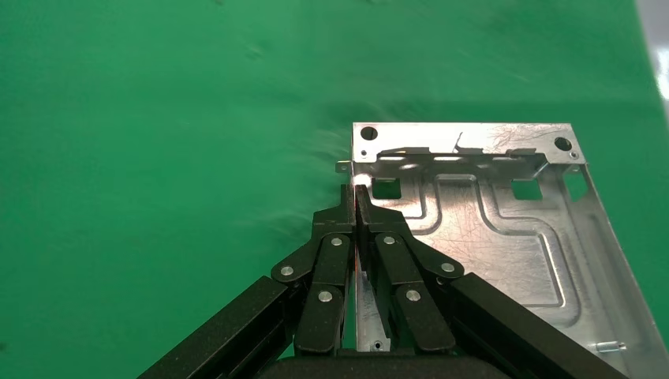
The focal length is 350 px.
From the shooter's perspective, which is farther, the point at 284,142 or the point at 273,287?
the point at 284,142

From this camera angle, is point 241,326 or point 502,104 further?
point 502,104

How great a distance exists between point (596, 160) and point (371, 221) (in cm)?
18.6

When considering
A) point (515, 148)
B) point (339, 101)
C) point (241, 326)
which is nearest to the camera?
point (241, 326)

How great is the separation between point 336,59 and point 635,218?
21.4cm

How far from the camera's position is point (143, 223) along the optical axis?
18.0 cm

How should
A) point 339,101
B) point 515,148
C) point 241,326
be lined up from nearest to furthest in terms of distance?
1. point 241,326
2. point 515,148
3. point 339,101

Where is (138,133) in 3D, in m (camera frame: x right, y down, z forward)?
(-0.110, -0.033, 0.189)

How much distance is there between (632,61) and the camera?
24.6cm

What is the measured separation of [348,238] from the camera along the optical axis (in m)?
0.119

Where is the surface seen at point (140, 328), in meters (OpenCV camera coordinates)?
(-0.098, 0.068, 0.170)

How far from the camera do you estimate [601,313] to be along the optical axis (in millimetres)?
145

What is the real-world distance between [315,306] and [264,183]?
0.118 meters

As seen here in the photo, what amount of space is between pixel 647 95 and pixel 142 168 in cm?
33.2

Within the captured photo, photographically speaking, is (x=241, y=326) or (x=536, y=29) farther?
(x=536, y=29)

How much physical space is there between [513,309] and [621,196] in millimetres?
195

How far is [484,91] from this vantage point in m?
0.227

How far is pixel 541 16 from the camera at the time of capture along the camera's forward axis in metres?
0.245

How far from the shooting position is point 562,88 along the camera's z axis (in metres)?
0.234

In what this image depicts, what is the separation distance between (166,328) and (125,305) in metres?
0.024

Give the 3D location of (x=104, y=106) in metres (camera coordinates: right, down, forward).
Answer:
(-0.129, -0.048, 0.189)

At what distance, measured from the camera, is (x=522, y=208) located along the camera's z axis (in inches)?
6.56

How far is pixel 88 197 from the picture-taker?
7.06 inches
